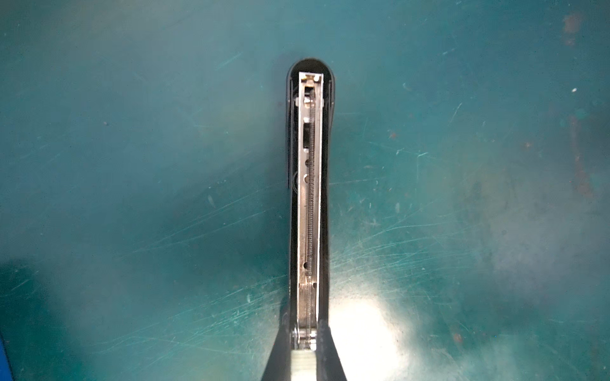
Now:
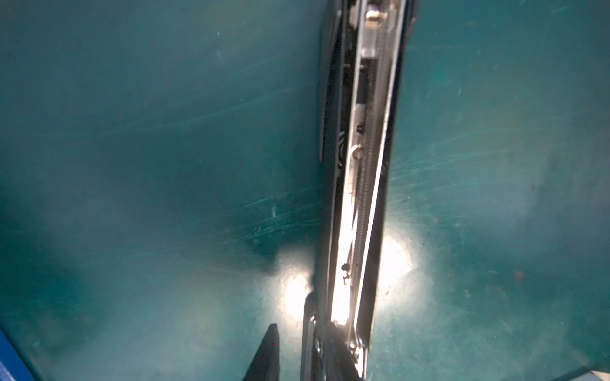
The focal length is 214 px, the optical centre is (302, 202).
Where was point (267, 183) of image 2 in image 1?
[243, 277]
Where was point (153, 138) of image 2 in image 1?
[164, 252]
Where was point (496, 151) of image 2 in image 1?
[408, 240]
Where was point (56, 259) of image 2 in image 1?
[82, 348]
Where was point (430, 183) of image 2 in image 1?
[364, 267]
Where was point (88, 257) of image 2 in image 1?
[107, 345]
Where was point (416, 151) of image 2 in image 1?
[349, 245]
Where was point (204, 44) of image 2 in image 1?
[200, 192]
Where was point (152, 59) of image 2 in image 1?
[167, 203]
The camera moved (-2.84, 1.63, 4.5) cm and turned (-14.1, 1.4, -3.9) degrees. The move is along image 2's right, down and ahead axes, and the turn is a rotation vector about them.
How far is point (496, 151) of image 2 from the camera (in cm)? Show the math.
In image 1: (408, 240)
Lens distortion: small
Without the rotation = (408, 240) rotated by (14.1, -1.4, 3.9) degrees = (399, 194)
Shift in x = 399 - 496 = -97 px
Pixels from centre = 399 - 302 = 97 px
Depth = (focal length * move right - pixels from centre * move ahead) / shift = (214 * (-2.84) - 97 * 4.5) / (-97) = (-607.76 - 436.5) / (-97) = -1044.26 / (-97) = 10.8 cm
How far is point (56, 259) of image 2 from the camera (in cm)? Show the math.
In image 1: (82, 348)
Lens distortion: small, but non-square pixels can throw off triangulation
Estimated depth ≈ 10.9 cm
